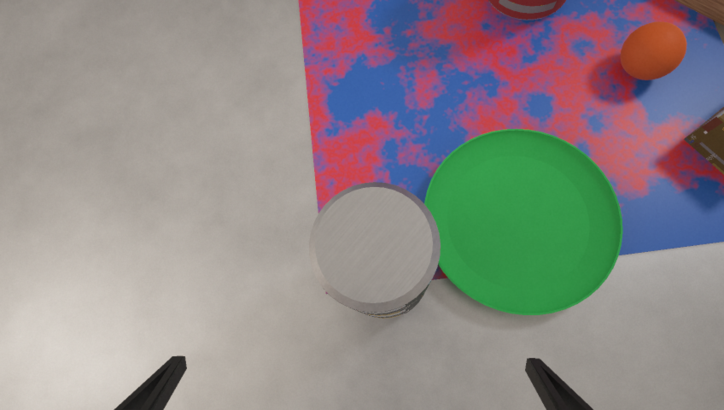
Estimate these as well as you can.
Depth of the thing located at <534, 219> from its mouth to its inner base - 10mm
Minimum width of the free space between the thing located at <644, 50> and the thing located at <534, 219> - 78mm
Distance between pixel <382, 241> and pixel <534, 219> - 166mm
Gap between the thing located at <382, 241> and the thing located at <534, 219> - 5mm
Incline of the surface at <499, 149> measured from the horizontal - 23°
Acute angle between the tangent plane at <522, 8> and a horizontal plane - 90°
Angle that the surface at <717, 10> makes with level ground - 90°
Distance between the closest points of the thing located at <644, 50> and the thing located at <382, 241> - 216mm
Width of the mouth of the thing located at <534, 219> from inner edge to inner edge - 139mm
